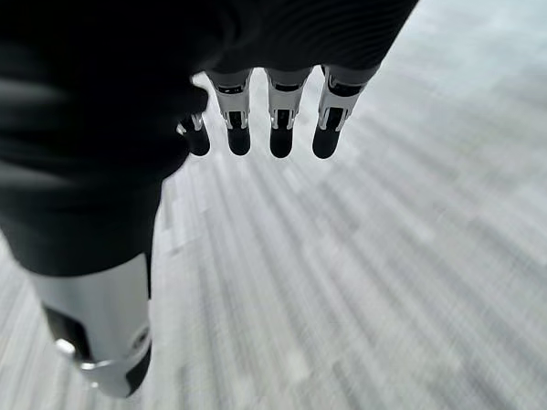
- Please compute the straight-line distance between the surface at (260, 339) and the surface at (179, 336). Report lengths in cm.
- 18.3cm
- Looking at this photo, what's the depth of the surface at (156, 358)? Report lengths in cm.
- 58.3cm
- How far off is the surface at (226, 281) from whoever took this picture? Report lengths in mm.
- 698mm
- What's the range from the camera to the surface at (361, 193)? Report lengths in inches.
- 29.7in
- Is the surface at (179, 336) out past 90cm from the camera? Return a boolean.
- false
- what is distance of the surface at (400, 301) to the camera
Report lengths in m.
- 0.552m
